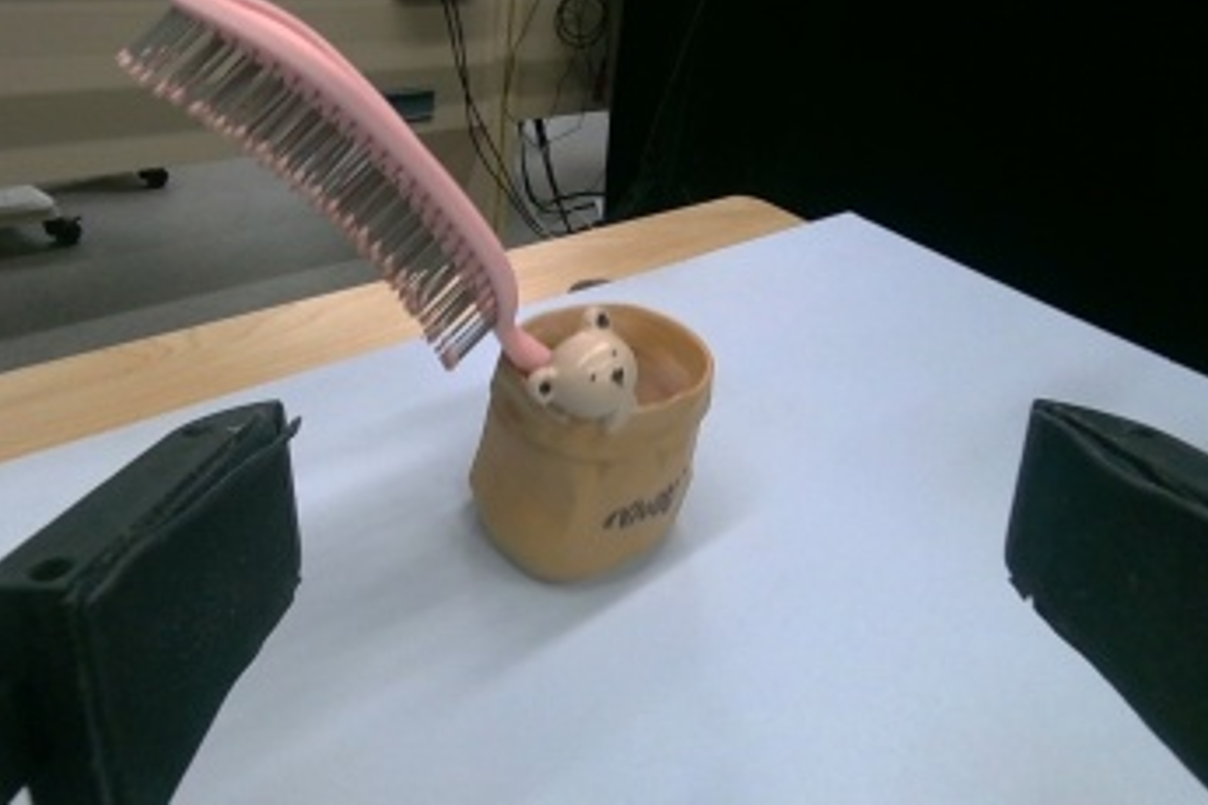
Rotate the picture 90 degrees clockwise: which edge, bottom or top, is the pink hairbrush at pixel [316, 145] now closer to?
(A) top
(B) bottom
=> (A)
The pink hairbrush at pixel [316, 145] lands on which side, right or left, if the image is flipped side-to-side?
(A) right
(B) left
=> (A)
